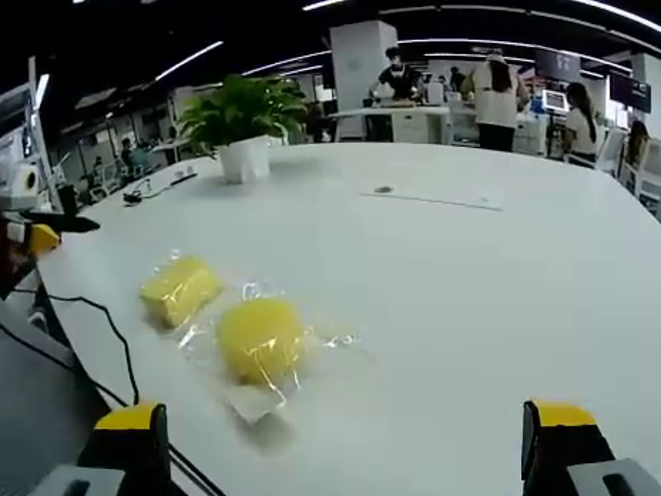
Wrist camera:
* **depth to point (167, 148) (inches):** 194.8
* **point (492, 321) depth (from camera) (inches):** 10.2
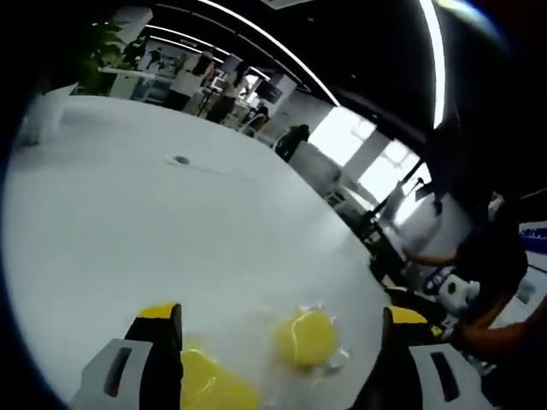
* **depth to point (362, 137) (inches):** 171.9
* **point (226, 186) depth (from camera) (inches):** 16.2
